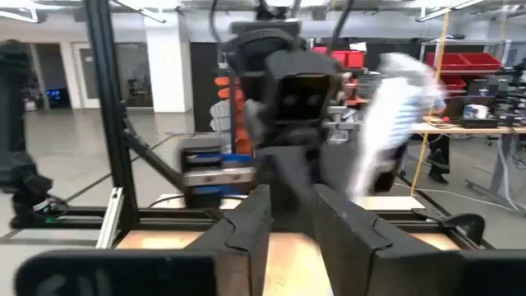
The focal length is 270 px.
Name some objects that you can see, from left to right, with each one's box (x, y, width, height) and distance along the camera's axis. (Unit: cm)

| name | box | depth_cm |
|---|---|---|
| computer monitor | [46, 90, 15, 13] | 520.1 |
| red plastic bin | [347, 51, 18, 17] | 205.2 |
| red plastic bin | [425, 53, 45, 17] | 408.6 |
| red plastic bin | [441, 76, 26, 14] | 402.3 |
| red plastic bin | [461, 53, 40, 18] | 396.5 |

